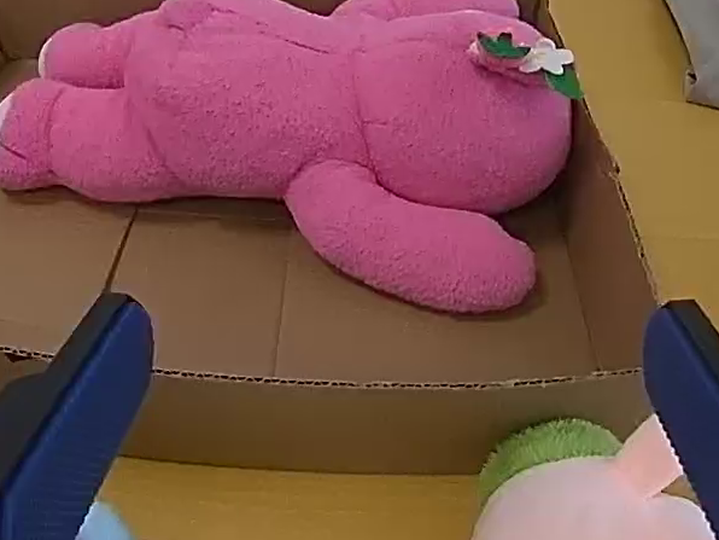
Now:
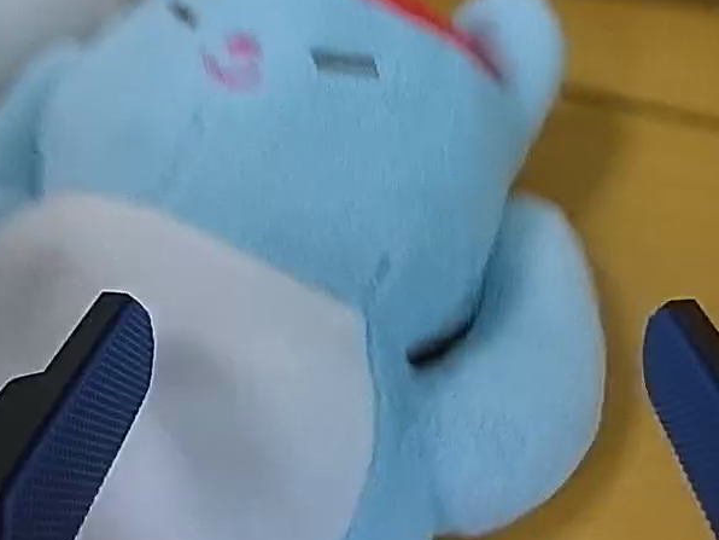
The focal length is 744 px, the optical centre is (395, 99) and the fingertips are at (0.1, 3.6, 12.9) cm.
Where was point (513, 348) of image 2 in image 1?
out of view
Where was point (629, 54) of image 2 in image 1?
[200, 518]
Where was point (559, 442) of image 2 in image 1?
out of view
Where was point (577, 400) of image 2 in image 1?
out of view
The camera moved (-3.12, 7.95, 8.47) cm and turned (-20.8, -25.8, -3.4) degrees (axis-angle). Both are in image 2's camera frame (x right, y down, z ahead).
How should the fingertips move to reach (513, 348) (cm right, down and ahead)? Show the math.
Match in image 1: out of view, so can't triangulate
Depth: about 15.6 cm
Right of the camera: about 2.6 cm
Down from the camera: about 5.5 cm
From the fingertips = (right, down, depth) - fingertips = (2.6, 5.5, 15.6) - (0.1, 3.6, 12.9) = (2.5, 1.9, 2.7) cm
If I closed now, would that point be between the fingertips? no
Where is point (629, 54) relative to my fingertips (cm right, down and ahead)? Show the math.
Match in image 1: (200, 518)
Lens distortion: too large to triangulate
Depth: about 24.2 cm
Right of the camera: about 7.9 cm
Down from the camera: about -1.5 cm
From the fingertips = (right, down, depth) - fingertips = (7.9, -1.5, 24.2) - (0.1, 3.6, 12.9) = (7.8, -5.1, 11.3) cm
If I closed now, would that point be between the fingertips? no
